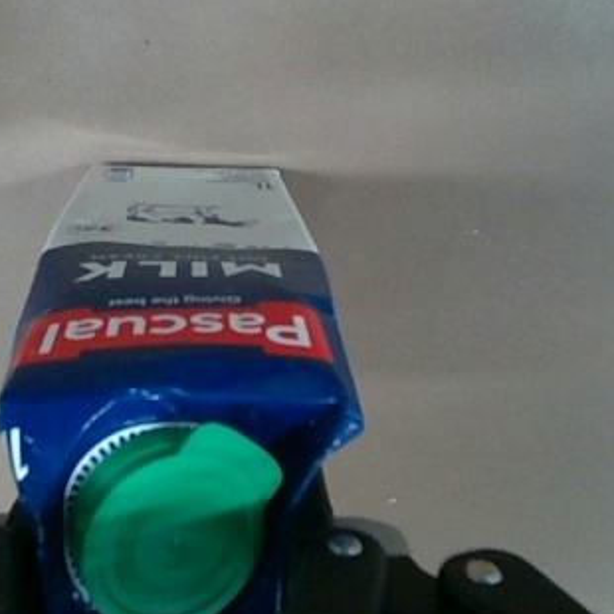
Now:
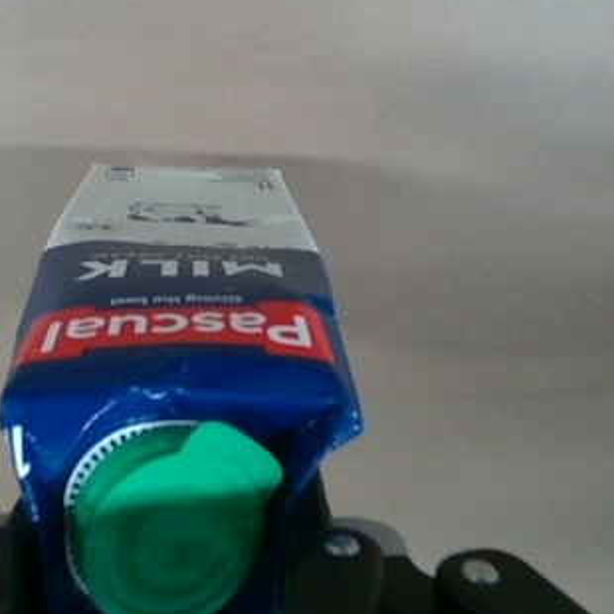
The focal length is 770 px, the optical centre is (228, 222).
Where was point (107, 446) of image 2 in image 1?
moved
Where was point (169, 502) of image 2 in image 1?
moved
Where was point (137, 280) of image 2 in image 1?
moved
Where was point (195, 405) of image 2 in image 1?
moved
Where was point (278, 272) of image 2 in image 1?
moved
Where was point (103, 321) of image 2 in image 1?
moved
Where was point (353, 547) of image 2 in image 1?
on the gripper
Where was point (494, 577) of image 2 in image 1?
on the gripper
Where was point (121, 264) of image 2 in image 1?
moved
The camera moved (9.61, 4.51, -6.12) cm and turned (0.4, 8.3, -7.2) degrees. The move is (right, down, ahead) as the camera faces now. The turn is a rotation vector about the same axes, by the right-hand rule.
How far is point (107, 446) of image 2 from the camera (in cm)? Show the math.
Match in image 1: it moved, so can't triangulate
Depth by eye ≈ 12.4 cm
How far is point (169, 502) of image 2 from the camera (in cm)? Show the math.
Match in image 1: it moved, so can't triangulate
Depth by eye ≈ 12.0 cm
